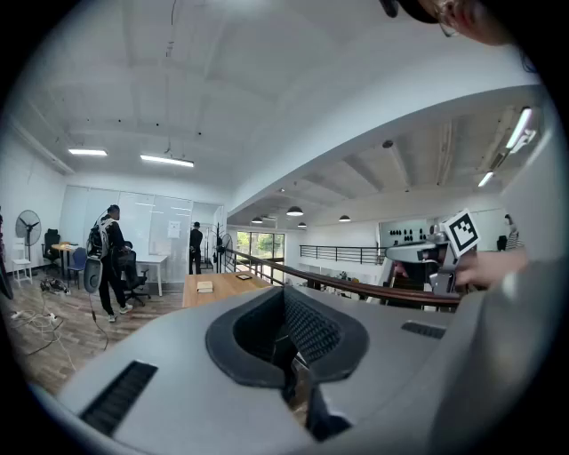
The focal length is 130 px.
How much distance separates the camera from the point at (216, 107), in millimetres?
1893 mm.

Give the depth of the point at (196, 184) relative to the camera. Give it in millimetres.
3461 mm.

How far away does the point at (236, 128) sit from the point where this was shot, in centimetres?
252.9 cm.

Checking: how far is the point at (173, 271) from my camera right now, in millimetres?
2946 mm.

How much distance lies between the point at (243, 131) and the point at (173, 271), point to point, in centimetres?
401.1 cm.

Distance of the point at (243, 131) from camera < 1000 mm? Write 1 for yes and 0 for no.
0

